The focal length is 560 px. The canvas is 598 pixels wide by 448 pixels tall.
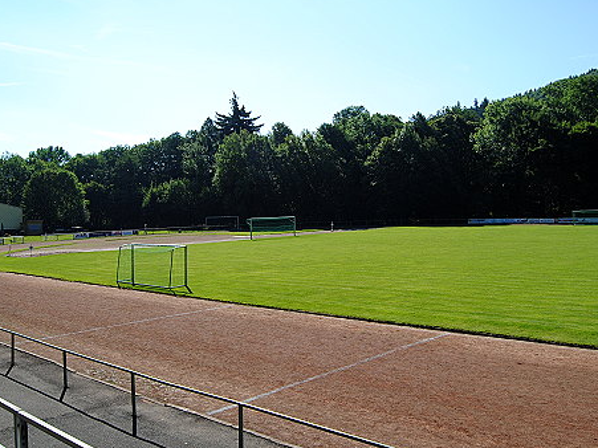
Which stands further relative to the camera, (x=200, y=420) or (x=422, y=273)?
(x=422, y=273)

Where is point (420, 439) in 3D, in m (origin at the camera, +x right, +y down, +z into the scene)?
(1.92, 3.40, 8.93)

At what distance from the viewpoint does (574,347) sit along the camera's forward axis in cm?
1437

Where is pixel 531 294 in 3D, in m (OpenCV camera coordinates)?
(8.62, 2.64, 21.14)

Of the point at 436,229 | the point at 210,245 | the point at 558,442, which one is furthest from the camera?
the point at 436,229

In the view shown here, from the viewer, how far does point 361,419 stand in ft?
32.3

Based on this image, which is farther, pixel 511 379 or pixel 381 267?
pixel 381 267

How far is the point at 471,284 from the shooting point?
23977mm

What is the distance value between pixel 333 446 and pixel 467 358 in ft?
19.7

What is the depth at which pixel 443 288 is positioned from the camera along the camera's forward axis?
76.1 ft

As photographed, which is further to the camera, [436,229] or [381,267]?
[436,229]

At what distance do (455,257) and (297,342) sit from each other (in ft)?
69.2

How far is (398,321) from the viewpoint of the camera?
17614mm

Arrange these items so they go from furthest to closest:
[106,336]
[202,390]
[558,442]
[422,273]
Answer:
[422,273] → [106,336] → [202,390] → [558,442]

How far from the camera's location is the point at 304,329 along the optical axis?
676 inches

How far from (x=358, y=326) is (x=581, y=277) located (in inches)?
508

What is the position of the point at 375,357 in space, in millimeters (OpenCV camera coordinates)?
(1898, 3304, 13946)

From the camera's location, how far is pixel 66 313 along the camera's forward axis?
20592mm

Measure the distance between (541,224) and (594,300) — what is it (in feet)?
188

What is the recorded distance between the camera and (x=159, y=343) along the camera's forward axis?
15702mm

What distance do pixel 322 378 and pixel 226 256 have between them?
97.2ft

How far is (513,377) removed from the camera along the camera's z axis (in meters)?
12.2

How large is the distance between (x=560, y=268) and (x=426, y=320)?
45.4ft
